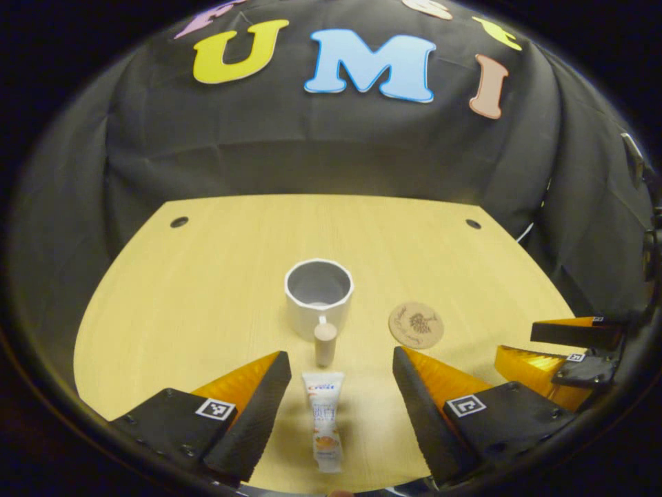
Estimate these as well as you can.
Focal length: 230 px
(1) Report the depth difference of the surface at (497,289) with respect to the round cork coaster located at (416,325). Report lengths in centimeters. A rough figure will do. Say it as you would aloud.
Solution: six centimetres
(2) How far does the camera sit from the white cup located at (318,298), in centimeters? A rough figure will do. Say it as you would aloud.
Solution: thirty-one centimetres
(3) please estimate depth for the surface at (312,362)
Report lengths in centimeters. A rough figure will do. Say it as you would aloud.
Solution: twenty-four centimetres
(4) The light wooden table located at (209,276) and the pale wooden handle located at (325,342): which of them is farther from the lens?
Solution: the light wooden table
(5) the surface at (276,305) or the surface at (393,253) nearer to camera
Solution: the surface at (276,305)
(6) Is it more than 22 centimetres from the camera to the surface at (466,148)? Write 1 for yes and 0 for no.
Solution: 1
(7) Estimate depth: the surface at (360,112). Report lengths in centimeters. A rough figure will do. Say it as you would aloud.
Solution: forty-six centimetres
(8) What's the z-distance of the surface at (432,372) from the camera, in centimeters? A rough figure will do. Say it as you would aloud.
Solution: nine centimetres
